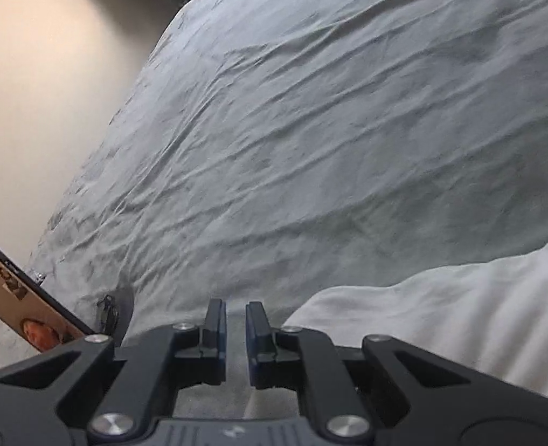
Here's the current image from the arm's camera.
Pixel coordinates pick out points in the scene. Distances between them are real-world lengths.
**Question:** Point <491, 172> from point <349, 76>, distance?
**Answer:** About 18.2 centimetres, straight-line.

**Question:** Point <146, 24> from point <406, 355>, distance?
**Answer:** About 257.0 centimetres, straight-line.

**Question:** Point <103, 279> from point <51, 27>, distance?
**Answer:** About 189.3 centimetres, straight-line.

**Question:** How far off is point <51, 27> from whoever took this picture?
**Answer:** Roughly 168.0 centimetres from the viewpoint.

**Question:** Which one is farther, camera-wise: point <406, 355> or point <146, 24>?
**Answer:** My answer is point <146, 24>.

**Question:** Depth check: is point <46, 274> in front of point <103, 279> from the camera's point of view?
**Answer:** no

